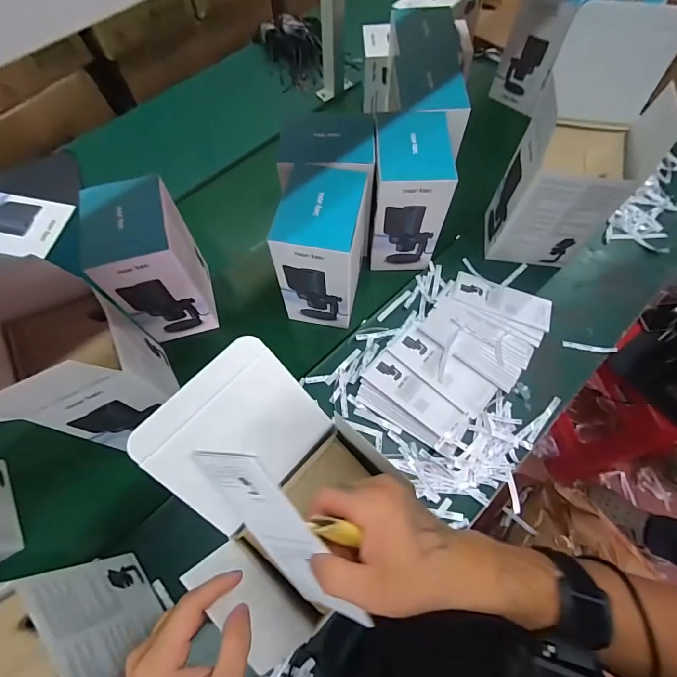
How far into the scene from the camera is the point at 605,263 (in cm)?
77.0

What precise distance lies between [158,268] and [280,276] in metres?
0.176

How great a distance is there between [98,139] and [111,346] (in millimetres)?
699

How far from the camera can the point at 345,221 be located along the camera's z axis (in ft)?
1.749

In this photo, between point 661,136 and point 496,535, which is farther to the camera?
point 496,535

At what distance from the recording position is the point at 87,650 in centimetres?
37.5

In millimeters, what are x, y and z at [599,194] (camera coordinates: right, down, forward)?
(394, -217, 579)

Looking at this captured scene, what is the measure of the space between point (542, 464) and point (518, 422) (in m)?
0.936

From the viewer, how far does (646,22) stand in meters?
0.493

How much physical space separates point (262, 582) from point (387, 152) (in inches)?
22.60

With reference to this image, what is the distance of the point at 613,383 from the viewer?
1020 millimetres

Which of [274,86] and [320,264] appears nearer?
[320,264]

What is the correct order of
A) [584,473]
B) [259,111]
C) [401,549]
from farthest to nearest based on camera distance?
1. [584,473]
2. [259,111]
3. [401,549]

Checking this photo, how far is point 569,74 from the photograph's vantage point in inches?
21.61

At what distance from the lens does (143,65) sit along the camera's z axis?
1.004 meters

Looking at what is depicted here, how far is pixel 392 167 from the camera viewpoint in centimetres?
57.5

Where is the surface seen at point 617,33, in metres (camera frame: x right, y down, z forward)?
(0.368, -0.402, 0.507)

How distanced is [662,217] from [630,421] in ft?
1.666

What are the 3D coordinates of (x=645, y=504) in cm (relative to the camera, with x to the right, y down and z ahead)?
(109.0, 59.0, 136.2)

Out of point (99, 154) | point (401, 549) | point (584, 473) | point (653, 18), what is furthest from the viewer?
point (584, 473)

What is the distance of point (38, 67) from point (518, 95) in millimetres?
1117

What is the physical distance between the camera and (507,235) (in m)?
0.688
